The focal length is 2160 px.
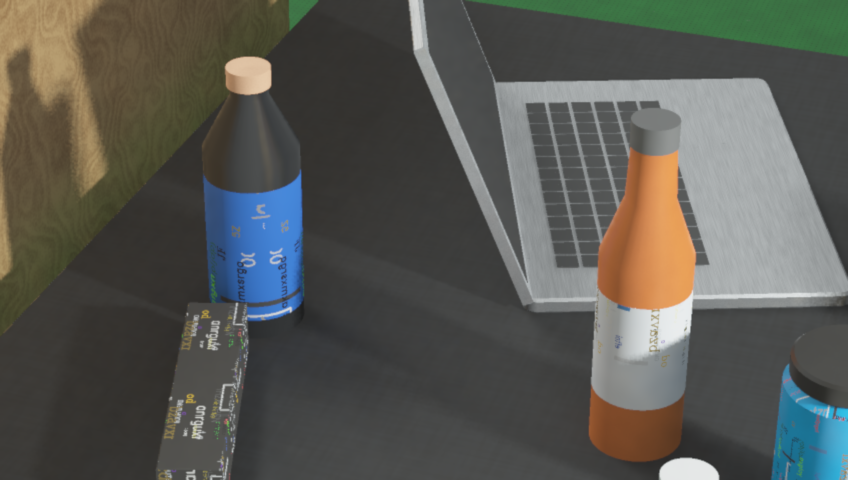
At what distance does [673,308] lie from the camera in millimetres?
1333

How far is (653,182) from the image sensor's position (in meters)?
1.300

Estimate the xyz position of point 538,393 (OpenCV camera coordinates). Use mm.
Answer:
(77, 103, 1452)

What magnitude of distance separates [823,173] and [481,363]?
390 mm

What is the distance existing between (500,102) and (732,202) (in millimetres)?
240

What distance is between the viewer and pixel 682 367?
136.6 centimetres

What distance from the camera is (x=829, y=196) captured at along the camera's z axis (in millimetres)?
1688

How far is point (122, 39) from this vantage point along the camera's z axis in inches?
68.60

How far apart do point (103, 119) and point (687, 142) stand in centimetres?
46.9

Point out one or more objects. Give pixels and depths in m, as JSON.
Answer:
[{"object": "laptop", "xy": [577, 169], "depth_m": 1.696}]

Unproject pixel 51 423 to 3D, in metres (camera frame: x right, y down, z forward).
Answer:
(-0.244, 0.120, 1.419)

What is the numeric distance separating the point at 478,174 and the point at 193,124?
499mm

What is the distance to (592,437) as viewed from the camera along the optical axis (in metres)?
1.402

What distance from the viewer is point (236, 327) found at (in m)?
1.451

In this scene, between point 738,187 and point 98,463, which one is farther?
point 738,187

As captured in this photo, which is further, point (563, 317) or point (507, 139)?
point (507, 139)

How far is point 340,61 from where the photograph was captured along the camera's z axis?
6.202 feet

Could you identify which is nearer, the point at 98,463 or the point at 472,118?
the point at 98,463
